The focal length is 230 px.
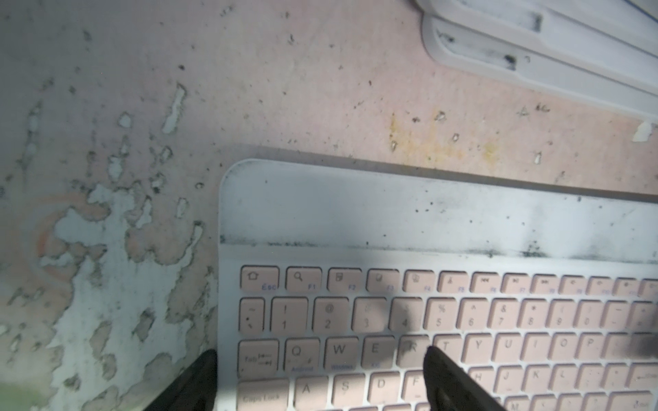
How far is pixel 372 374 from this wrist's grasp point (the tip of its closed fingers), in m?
0.024

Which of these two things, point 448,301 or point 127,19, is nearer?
point 127,19

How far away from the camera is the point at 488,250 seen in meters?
0.105

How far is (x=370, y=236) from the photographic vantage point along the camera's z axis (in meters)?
0.094

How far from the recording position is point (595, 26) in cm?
8.6

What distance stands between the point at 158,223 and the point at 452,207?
0.383 feet

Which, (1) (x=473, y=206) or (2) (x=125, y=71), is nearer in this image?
(2) (x=125, y=71)

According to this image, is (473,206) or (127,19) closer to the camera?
(127,19)

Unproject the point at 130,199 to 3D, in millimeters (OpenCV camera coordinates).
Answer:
(-68, -5, 81)

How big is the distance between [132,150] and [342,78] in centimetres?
7.7

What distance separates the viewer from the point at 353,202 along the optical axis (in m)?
0.091

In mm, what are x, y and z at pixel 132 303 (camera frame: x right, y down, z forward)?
(-72, 31, 86)

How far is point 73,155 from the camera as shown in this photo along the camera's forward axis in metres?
0.076

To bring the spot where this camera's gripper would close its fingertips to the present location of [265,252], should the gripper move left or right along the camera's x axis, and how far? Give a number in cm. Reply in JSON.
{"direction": "left", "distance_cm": 2.2}

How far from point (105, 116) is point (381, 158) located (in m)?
0.096

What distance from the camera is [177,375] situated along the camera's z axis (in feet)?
0.304

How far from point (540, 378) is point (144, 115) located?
0.682 ft

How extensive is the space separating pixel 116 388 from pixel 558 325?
200 mm

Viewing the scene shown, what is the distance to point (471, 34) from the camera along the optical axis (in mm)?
84

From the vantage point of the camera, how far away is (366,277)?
0.093m

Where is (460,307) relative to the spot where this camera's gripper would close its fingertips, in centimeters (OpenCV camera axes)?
(6.0, -1.2, 0.7)

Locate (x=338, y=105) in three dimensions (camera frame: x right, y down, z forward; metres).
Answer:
(0.005, -0.038, 0.086)

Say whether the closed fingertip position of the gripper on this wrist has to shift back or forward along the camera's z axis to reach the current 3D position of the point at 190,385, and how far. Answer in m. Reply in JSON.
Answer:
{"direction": "back", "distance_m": 0.022}

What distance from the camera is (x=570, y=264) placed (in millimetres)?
112
